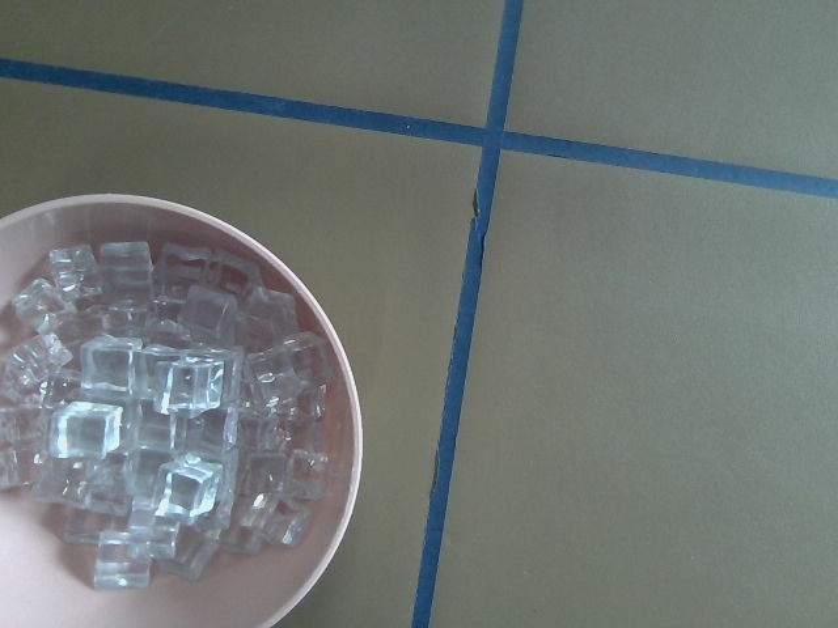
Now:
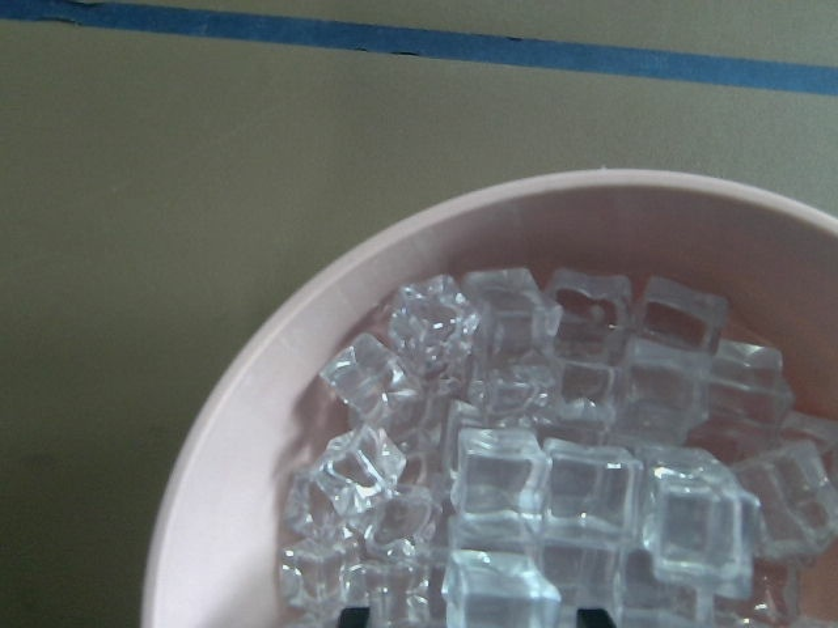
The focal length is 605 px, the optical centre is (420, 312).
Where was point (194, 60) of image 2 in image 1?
out of view
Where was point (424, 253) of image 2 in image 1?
[43, 231]
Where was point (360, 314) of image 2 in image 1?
[27, 265]
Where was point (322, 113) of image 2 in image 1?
[54, 131]
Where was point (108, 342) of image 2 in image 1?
out of view
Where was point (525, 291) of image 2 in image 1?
[138, 255]
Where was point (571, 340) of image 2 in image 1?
[165, 285]
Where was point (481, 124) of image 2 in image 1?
[160, 144]
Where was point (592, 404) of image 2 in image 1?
[173, 323]
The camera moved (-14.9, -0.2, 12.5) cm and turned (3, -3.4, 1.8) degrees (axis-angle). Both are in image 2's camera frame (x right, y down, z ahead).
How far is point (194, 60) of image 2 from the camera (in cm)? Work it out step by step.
Match in image 1: out of view, so can't triangulate
Depth ≈ 22.8 cm
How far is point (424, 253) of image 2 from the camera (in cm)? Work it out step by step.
Match in image 1: (43, 231)
Lens distortion: small
Without the rotation = (43, 231) rotated by (-3, 3.4, -1.8) degrees = (91, 276)
Disparity in x = 91 - 424 = -333 px
Pixels from centre = 91 - 420 = -329 px
Depth = (focal length × move right - pixels from centre × move ahead) / disparity = (605 × (-14.9) - (-329) × 12.5) / (-333) = (-9014.5 - (-4112.5)) / (-333) = -4902 / (-333) = 14.7 cm
